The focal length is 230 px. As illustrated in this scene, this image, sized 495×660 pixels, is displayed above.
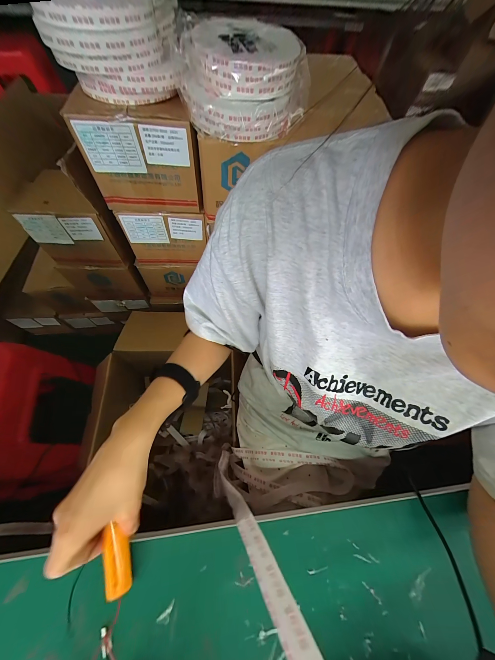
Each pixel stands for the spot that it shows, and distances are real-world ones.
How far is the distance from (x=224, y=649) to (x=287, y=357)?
28.1 cm

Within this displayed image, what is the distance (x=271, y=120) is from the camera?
366mm

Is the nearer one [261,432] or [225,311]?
[225,311]

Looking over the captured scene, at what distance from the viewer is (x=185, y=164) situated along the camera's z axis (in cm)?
44.6

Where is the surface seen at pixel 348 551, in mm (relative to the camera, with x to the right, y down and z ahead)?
(110, 242, 250)

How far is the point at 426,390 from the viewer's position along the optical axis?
22.0cm

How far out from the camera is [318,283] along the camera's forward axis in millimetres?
199

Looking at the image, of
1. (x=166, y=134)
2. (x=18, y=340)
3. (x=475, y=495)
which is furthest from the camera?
(x=18, y=340)

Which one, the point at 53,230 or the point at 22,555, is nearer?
the point at 22,555

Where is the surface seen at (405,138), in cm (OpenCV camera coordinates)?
(9.6, -11.6, 13.9)

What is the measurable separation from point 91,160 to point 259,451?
638 millimetres

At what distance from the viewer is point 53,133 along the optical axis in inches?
22.94

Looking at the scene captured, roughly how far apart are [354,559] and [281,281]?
30.6 centimetres

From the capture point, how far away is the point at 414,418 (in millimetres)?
231

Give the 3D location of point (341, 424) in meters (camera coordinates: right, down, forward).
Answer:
(0.111, 0.111, 0.271)

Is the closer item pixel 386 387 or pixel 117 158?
pixel 386 387

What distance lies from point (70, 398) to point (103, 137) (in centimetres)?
85.7

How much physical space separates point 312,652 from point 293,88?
634mm

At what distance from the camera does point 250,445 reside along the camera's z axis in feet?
1.557

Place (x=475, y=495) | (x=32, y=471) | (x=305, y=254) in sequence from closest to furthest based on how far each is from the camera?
(x=305, y=254) → (x=475, y=495) → (x=32, y=471)

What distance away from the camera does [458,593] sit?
0.785 ft

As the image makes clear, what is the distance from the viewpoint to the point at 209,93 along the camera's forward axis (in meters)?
0.357

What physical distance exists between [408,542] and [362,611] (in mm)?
83
